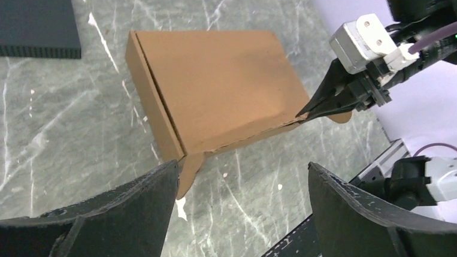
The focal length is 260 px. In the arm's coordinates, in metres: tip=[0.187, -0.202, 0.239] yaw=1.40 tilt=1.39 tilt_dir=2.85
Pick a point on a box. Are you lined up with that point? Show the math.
Box: at (221, 91)
Going straight down, the gripper lands at: (147, 218)
Error right in the picture ~ 0.055 m
Error up in the picture ~ 0.174 m
Picture right, in the arm's axes = (cos(yaw), sin(yaw)) = (cos(1.40), sin(1.40)) = (0.170, 0.985)
Picture up, in the arm's axes = (-sin(yaw), cos(yaw)) = (-0.985, 0.170)
Move = error right * picture right + error up * picture up = 0.055 * (0.170, 0.985) + 0.174 * (-0.985, 0.170) = (-0.162, 0.084) m
New position = tip + move = (0.187, -0.202) + (-0.162, 0.084) = (0.025, -0.118) m
Length of the move = sqrt((-0.162)**2 + 0.084**2) = 0.182 m
Lined up (within 0.02 m)? 0.182 >= 0.02, so no
